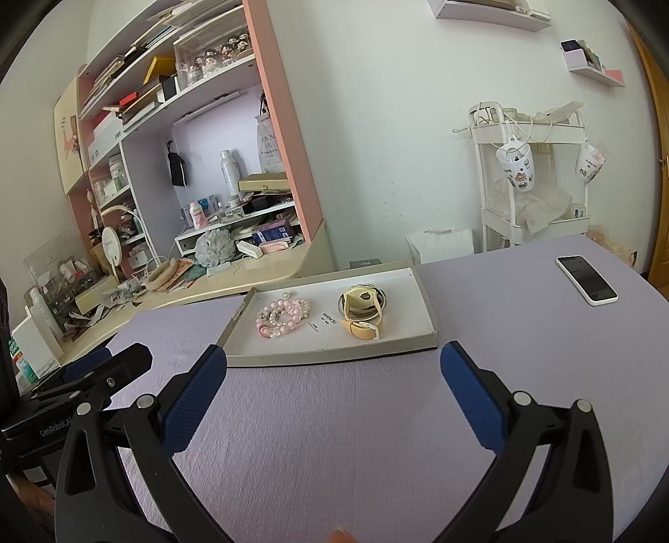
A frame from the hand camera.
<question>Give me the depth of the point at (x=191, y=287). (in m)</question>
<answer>Approximately 0.661 m.</answer>
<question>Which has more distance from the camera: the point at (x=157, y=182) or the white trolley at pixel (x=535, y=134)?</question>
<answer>Probably the point at (x=157, y=182).</answer>
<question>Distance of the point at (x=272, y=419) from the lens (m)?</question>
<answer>Somewhere near 0.237 m.</answer>
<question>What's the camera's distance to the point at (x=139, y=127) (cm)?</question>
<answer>Depth: 59.5 cm.</answer>
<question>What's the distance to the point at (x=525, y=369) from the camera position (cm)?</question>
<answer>Estimated at 20.5 cm.</answer>
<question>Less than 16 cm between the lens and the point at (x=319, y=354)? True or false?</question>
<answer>false</answer>
